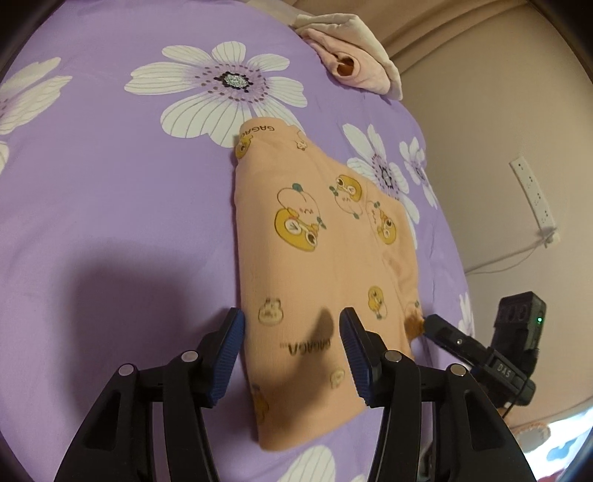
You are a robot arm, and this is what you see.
Operator: What's the as-the-crow-flies distance from the surface at (327,273) to the purple flowered bedspread at (111,184) (centimeters)? Reply in plain English.
Robot: Roughly 15.3 centimeters in a straight line.
Operator: depth check: the small peach garment at (319,267) vs the surface at (235,77), which is farther
Reply in plain English.
Robot: The surface at (235,77) is deeper.
Operator: Need depth of the purple flowered bedspread at (111,184) from the camera. Use centimeters. Reply in plain English.
Robot: 10.4 centimeters.
Operator: what is distance of the surface at (248,330) to the camera
Use centimeters. Reply in plain English.
Robot: 11.8 centimeters.
Operator: Can you tell how far the surface at (220,250) is from the camera (centimeters)? Reply in plain English.
Robot: Depth: 14.0 centimeters.
Operator: the depth at the surface at (177,292) (centimeters)? Reply in plain English.
Robot: It's about 11.3 centimeters away.
